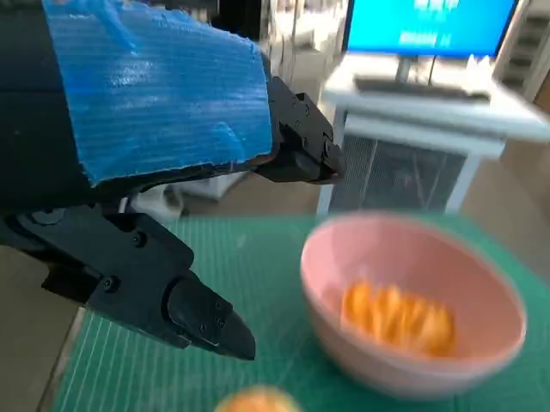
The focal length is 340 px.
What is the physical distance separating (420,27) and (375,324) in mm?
1022

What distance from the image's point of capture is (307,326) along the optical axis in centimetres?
35.6

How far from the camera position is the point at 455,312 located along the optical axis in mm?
339

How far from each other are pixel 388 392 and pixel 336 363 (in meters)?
0.054

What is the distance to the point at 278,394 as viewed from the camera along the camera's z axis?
29.3 centimetres

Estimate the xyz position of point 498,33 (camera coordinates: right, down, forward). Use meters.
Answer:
(0.677, -0.528, 1.009)

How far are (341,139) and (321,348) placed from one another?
0.922m

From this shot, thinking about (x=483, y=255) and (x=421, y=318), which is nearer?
(x=421, y=318)

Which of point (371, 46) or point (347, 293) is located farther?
point (371, 46)

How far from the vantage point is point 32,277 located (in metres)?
1.309

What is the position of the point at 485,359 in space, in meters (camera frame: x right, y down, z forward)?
(0.170, 0.121, 0.267)

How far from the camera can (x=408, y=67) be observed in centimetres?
110.7

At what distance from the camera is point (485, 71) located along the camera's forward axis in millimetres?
1291

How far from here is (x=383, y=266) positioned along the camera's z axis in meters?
0.387

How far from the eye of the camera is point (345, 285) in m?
0.376

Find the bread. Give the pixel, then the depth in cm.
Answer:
(400, 313), 32.1 cm

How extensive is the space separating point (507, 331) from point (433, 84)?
1.055 metres
